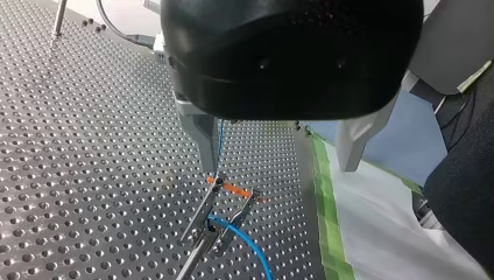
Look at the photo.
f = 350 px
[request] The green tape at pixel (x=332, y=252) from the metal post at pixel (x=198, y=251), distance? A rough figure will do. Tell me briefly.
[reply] It comes to 31 cm.
